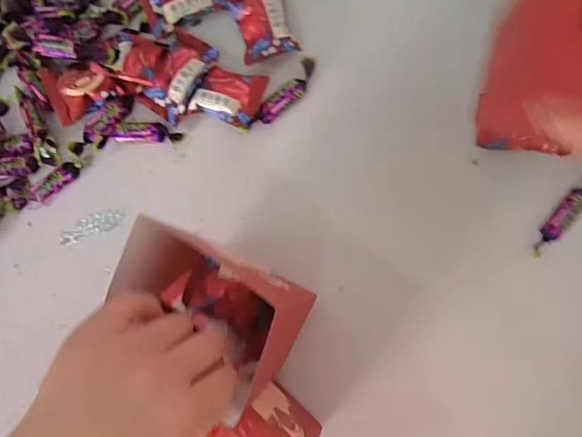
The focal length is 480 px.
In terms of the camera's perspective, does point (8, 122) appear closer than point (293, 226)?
No

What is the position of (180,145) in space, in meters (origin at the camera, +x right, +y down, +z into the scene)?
(-0.096, -0.062, 0.441)

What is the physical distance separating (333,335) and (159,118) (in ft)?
0.804

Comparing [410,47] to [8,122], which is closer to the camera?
[410,47]

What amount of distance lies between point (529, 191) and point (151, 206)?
0.335m

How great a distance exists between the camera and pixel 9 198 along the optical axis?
0.453m

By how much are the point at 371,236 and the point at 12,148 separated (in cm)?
33.4

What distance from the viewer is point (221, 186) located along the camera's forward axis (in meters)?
0.431

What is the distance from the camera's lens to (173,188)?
0.439m

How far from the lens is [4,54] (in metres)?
0.481

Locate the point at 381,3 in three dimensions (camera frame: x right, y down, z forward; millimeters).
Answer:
(81, -186, 438)

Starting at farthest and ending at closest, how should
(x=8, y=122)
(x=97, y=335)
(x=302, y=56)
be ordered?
(x=8, y=122)
(x=302, y=56)
(x=97, y=335)

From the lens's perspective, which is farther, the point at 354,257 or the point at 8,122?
the point at 8,122

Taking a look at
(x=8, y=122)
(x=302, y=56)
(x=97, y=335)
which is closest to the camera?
(x=97, y=335)

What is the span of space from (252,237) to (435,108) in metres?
0.197

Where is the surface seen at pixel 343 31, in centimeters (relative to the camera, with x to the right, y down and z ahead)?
(4.8, -16.1, 43.6)

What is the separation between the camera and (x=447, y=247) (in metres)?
0.427

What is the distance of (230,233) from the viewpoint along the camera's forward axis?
0.420 m

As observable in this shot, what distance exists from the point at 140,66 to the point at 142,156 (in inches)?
2.91

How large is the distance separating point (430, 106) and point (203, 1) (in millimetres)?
217

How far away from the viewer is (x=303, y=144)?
1.398 ft

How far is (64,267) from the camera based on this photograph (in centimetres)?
44.7

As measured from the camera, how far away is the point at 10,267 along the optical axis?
17.92 inches
